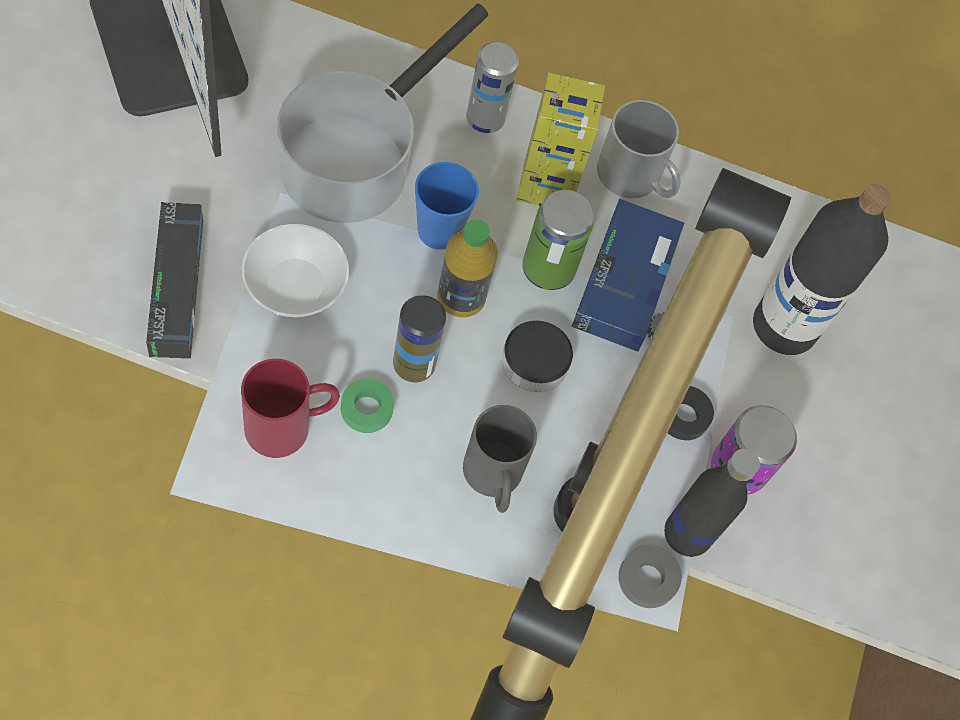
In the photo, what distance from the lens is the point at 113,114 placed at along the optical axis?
70.68 inches

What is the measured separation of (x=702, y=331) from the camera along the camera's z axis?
3.881ft

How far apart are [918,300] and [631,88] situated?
1.02 m

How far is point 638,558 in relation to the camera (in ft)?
5.25

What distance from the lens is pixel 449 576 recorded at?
2226 mm

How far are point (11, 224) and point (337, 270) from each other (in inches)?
16.06

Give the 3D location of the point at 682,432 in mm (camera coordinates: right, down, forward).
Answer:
(246, 88, 1676)

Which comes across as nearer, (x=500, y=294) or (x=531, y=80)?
(x=500, y=294)

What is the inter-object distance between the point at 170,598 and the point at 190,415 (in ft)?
1.02

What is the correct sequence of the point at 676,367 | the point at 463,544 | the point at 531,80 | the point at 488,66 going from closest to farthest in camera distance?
the point at 676,367 → the point at 463,544 → the point at 488,66 → the point at 531,80

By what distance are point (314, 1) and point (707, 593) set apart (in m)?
1.36

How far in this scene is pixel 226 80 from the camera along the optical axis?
182.8 cm

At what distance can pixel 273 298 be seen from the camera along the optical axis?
1.70 m

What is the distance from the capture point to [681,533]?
1.58 metres

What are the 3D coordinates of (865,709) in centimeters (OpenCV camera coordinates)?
(59.9, 54.3, 214.0)

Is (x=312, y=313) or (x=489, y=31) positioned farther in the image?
(x=489, y=31)

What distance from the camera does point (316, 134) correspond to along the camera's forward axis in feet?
5.96
